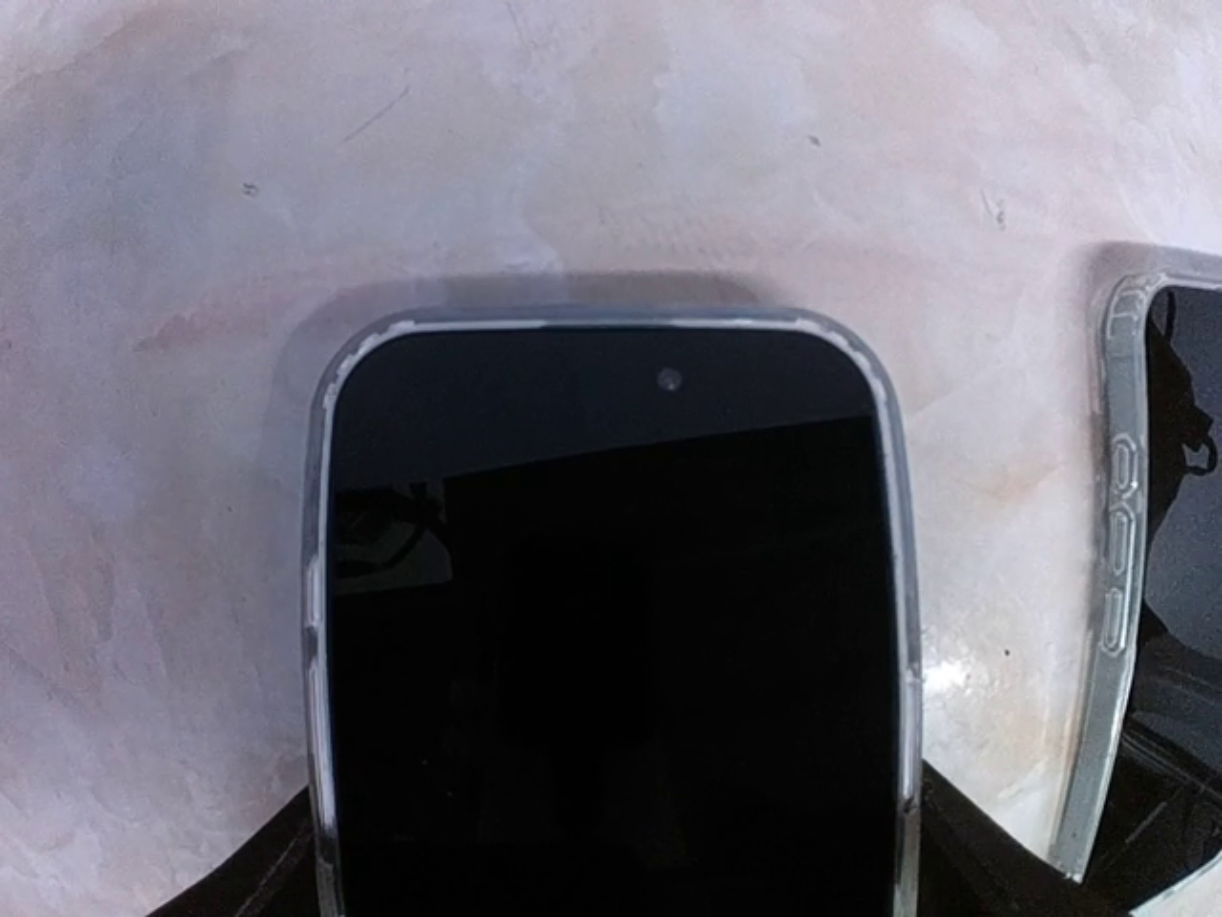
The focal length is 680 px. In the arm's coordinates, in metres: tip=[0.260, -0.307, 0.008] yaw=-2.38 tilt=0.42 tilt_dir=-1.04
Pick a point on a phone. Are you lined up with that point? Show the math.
Phone: at (613, 673)
Where the gripper would land: (621, 793)
Error right in the image ≈ -0.001 m
Error up in the image ≈ 0.025 m
Image right, in the arm's axes = (cos(yaw), sin(yaw)) = (cos(-2.38), sin(-2.38)) = (-0.724, -0.690)
Image up, in the arm's axes = (-sin(yaw), cos(yaw)) = (0.690, -0.724)
Move = error right × image right + error up × image up = -0.001 × (-0.724, -0.690) + 0.025 × (0.690, -0.724) = (0.018, -0.017) m
Goal = tip + move = (0.260, -0.307) + (0.018, -0.017) = (0.278, -0.324) m
Distance to move = √(0.018² + (-0.017)²) = 0.025 m
Lined up (within 0.02 m)? 0.025 ≥ 0.02, so no
